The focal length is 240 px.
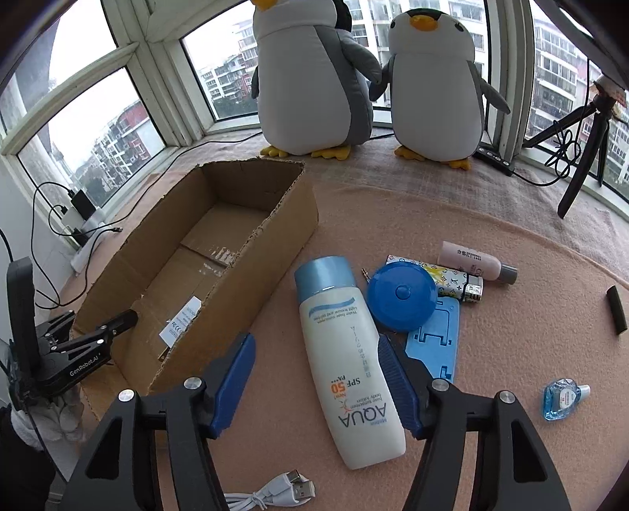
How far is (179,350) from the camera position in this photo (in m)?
0.119

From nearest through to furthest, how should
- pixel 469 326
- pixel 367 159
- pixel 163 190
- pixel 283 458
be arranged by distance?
pixel 283 458
pixel 469 326
pixel 367 159
pixel 163 190

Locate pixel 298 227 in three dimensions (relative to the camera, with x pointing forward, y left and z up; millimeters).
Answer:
(198, 14, 38)

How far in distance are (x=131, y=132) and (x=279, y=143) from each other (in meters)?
0.476

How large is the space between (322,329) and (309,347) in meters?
0.015

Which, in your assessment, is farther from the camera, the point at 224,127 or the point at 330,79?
the point at 224,127

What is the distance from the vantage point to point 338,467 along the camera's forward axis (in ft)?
0.385

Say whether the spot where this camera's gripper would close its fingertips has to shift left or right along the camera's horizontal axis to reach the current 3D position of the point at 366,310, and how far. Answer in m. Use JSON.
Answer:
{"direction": "right", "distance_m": 0.032}

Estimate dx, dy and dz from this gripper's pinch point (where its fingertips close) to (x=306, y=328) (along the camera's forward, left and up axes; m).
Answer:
(0.026, 0.007, 0.001)

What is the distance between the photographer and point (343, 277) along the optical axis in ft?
0.547

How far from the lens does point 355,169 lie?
0.288 meters

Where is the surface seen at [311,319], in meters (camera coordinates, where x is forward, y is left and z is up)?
(0.153, 0.003, -0.029)

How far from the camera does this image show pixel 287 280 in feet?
0.682

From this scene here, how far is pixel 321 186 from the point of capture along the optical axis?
27.4cm

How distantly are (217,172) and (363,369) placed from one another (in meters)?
0.259

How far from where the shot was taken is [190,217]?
268 mm

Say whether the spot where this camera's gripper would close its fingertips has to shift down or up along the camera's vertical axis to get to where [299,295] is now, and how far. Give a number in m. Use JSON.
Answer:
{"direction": "up", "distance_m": 0.021}

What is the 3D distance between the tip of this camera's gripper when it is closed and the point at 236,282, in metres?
0.063

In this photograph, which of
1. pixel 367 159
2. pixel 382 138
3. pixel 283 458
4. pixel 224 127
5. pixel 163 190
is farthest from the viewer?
pixel 224 127

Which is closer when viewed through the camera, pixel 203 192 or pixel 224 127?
pixel 203 192

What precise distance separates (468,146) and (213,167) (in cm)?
31.1

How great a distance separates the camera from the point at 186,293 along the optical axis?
8.65 inches

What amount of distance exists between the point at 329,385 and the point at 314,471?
0.064 metres

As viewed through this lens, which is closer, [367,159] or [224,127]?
[367,159]

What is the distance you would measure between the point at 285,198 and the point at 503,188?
0.873 ft

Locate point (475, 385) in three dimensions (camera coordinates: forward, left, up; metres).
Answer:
(0.126, -0.108, -0.076)

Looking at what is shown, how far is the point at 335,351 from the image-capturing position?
0.452 ft
